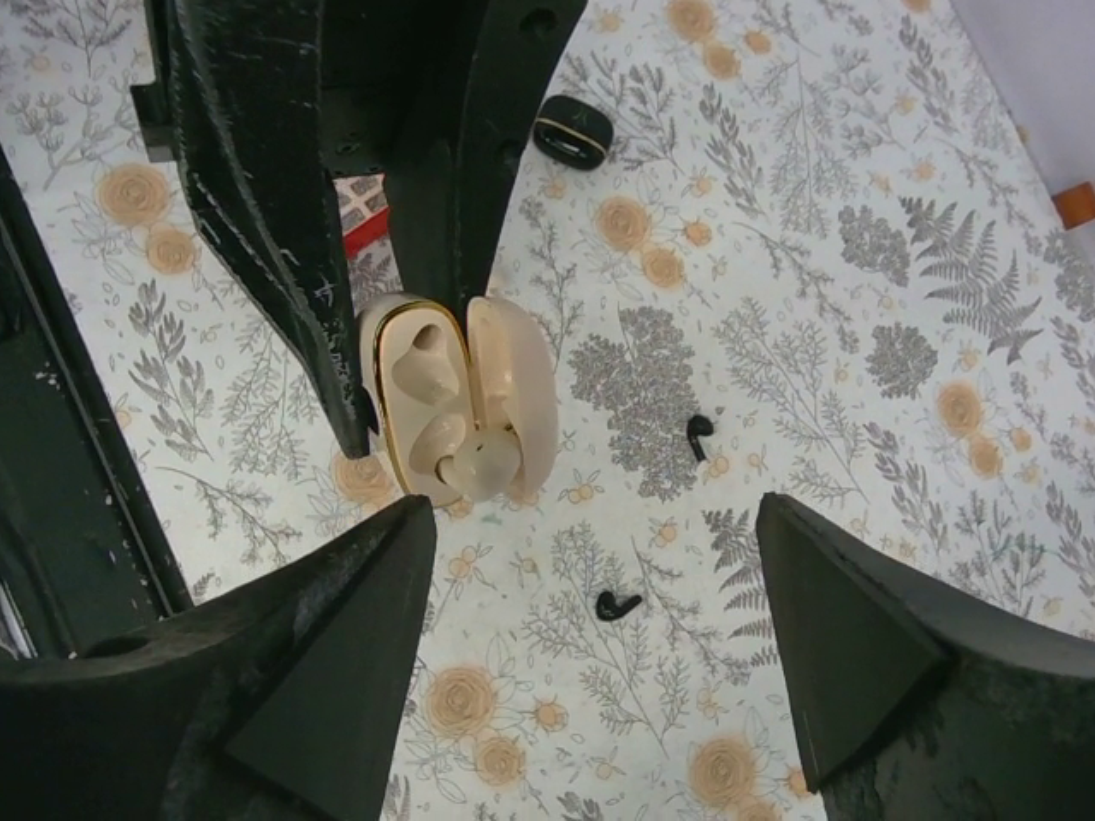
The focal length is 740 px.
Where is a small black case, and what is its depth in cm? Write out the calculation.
Location: (572, 129)
Edges: (559, 161), (587, 105)
Apparent size = sqrt((587 - 559)^2 + (161 - 105)^2) = 63 px
Physical size ≈ 4.2 cm
Depth = focal length * physical size / apparent size = 740 * 4.2 / 63 = 49.3 cm
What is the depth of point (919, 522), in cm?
53.1
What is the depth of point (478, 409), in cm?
18.8
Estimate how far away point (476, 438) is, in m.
0.18
